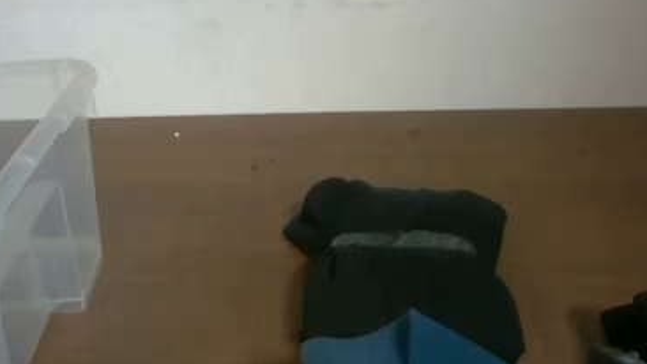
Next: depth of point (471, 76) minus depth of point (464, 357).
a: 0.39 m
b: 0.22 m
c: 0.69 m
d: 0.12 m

a

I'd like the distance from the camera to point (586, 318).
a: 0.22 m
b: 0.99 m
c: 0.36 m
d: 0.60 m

c

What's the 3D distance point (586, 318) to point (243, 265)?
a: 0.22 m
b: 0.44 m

a

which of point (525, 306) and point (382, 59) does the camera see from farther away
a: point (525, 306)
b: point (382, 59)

b

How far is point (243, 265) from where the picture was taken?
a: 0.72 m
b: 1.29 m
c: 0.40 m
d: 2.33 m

c

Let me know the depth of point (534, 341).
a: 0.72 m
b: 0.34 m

b

